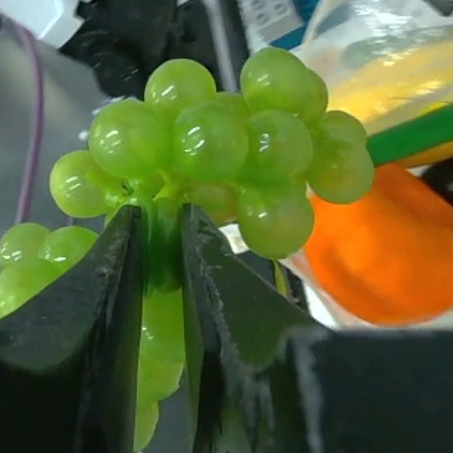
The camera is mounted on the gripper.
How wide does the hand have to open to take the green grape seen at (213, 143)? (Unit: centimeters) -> 2
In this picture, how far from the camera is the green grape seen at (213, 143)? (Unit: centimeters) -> 15
